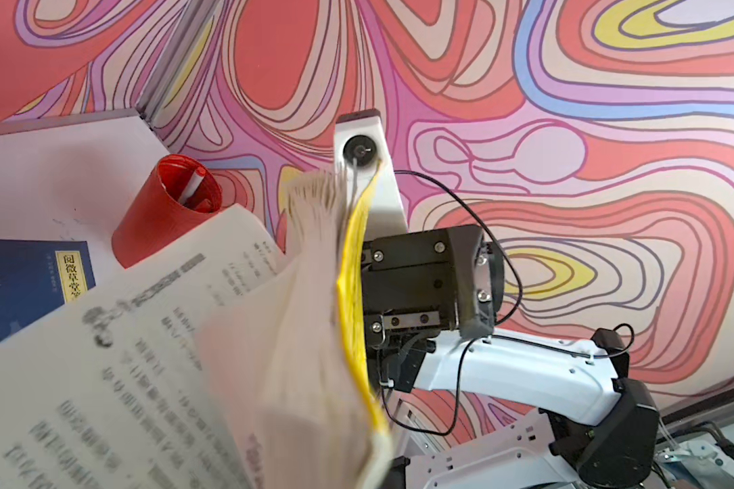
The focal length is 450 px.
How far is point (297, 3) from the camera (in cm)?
76.1
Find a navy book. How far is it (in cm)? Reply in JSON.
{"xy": [34, 276], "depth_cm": 57.6}
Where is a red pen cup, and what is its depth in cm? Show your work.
Location: (151, 215)
Edge pixels: (111, 237), (209, 172)
Size in pixels = sqrt((209 - 111)^2 + (237 - 172)^2) = 118 px
Actual size ≈ 17.2 cm
Distance from the camera = focal length * actual size / size in pixels = 450 * 17.2 / 118 = 65.6 cm
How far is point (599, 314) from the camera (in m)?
0.717
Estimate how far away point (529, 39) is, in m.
0.636
